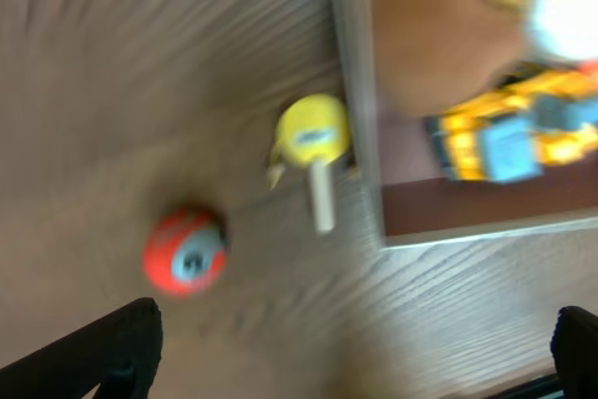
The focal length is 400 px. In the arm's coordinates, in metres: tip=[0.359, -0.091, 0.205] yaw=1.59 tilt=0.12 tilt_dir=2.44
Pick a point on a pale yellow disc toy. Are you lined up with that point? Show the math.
Pale yellow disc toy: at (312, 131)
Going straight down, the gripper lands at: (337, 120)
Offset right in the image ≈ -0.018 m
Offset up in the image ≈ -0.009 m
Image right, in the arm's axes = (cos(yaw), sin(yaw)) = (cos(1.59), sin(1.59)) = (-0.019, 1.000)
Image up, in the arm's axes = (-sin(yaw), cos(yaw)) = (-1.000, -0.019)
Move = offset right × image right + offset up × image up = -0.018 × (-0.019, 1.000) + (-0.009) × (-1.000, -0.019) = (0.009, -0.018) m
Goal = tip + move = (0.359, -0.091) + (0.009, -0.018) = (0.368, -0.109) m
Length of the move = √(0.009² + (-0.018)²) = 0.02012 m
Lined up (within 0.02 m)? 0.02012 ≥ 0.02, so no
